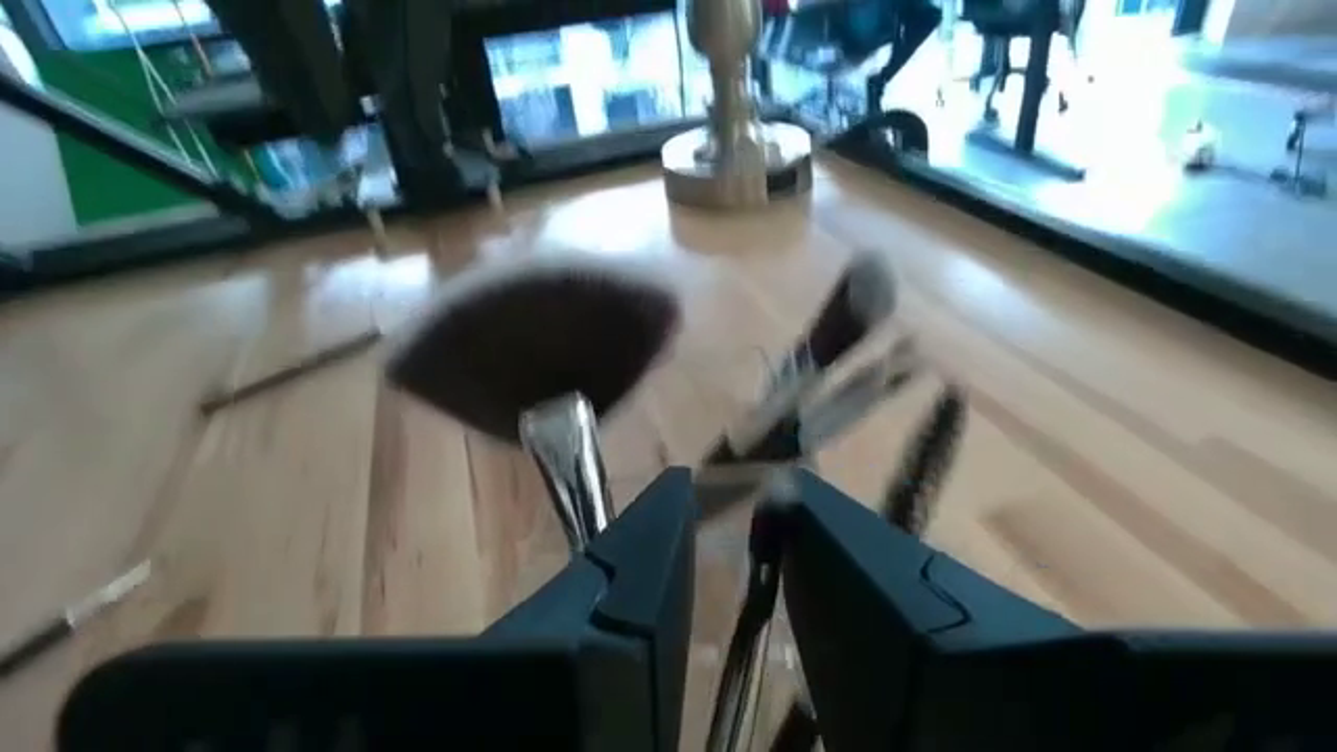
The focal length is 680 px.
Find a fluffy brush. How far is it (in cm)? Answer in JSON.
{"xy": [540, 331], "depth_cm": 16.1}
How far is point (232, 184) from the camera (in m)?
0.58
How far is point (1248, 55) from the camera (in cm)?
391.4
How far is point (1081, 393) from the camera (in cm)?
30.6
